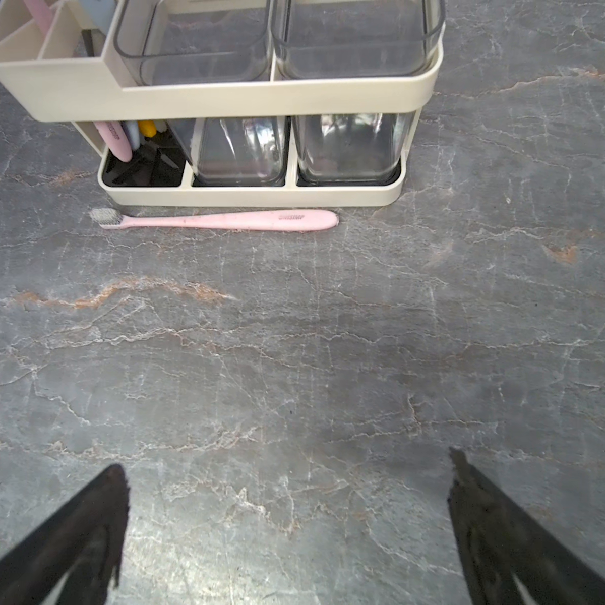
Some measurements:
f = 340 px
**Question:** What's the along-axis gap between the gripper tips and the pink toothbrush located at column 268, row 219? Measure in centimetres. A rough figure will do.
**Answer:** approximately 18 centimeters

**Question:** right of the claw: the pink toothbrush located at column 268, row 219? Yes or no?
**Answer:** no

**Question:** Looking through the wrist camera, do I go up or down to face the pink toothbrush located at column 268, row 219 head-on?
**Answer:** up

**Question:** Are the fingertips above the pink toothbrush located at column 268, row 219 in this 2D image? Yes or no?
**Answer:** no

